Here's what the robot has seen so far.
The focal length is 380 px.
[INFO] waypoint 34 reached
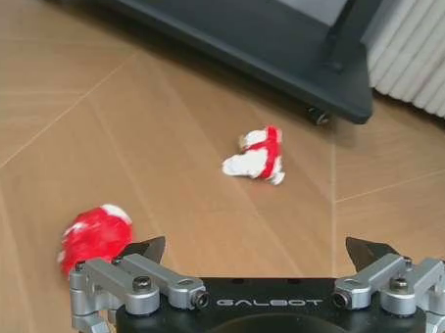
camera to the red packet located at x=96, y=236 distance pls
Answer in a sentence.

From the viewpoint of this photo, the red packet located at x=96, y=236 is 0.367 m away.

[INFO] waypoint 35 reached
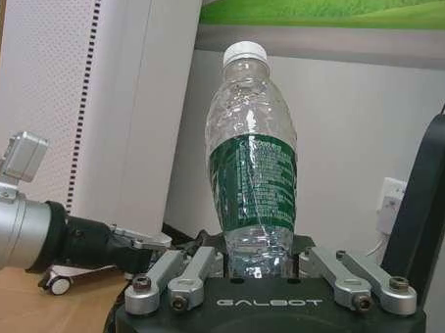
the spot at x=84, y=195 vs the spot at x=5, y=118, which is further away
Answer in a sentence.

Out of the spot at x=84, y=195 and the spot at x=5, y=118, the one further from the camera is the spot at x=5, y=118.

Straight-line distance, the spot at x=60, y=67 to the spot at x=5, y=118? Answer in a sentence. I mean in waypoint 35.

The 3D distance between the spot at x=60, y=67 and the spot at x=5, y=118 comes to 0.342 m.

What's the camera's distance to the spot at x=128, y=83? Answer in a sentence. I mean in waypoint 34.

The estimated depth of the spot at x=128, y=83 from the camera is 0.635 m.

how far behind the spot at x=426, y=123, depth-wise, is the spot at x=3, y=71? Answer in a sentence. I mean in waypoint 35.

The difference in camera distance, the spot at x=3, y=71 minus the spot at x=426, y=123, is 0.327 m.

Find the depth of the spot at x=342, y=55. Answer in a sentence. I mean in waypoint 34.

The range from the camera to the spot at x=342, y=55 is 0.762 m.

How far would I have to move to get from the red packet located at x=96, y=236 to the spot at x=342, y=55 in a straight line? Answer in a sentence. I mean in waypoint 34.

The Euclidean distance from the red packet located at x=96, y=236 to the spot at x=342, y=55 measures 0.609 m.

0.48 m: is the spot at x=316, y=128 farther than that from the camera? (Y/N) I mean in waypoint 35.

Y

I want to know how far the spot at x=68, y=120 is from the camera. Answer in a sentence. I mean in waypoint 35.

From where the picture was taken, the spot at x=68, y=120 is about 0.881 m away.

